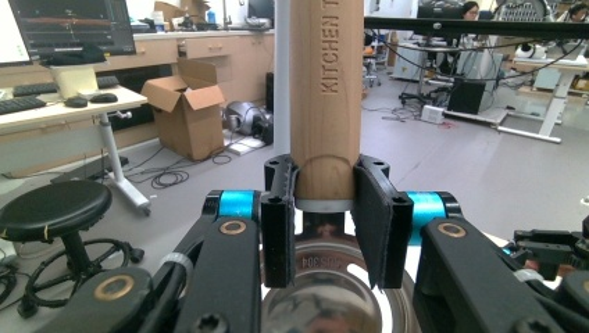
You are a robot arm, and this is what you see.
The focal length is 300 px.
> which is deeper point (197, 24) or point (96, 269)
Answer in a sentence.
Looking at point (197, 24) and point (96, 269), the one further back is point (197, 24).
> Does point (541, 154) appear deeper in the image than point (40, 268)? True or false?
True
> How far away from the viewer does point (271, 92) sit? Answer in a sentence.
The image puts point (271, 92) at a depth of 3.18 m.
